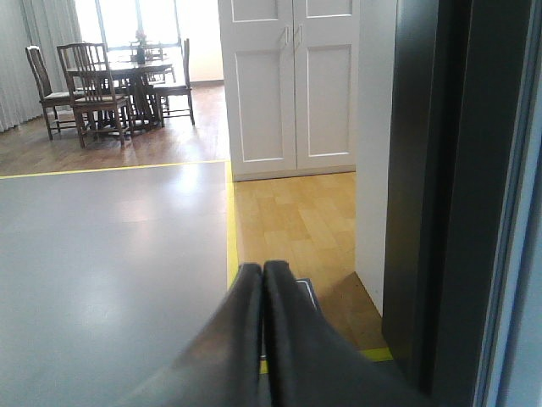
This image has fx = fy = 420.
[INFO] the spot at (442, 382) or the spot at (247, 220) in front: the spot at (442, 382)
[INFO] farther item, the spot at (453, 225) vs the spot at (279, 227): the spot at (279, 227)
[INFO] distance from camera to the spot at (168, 187): 267 cm
[INFO] the spot at (310, 132) depth (from camera): 262 cm
[INFO] the spot at (461, 177) distance to camera: 30 cm
[INFO] real distance the spot at (442, 382) to the spot at (247, 220): 184 cm
[INFO] direct distance the spot at (461, 177)–the spot at (168, 187): 248 cm
[INFO] the spot at (279, 227) to the spot at (310, 132) dist: 79 cm
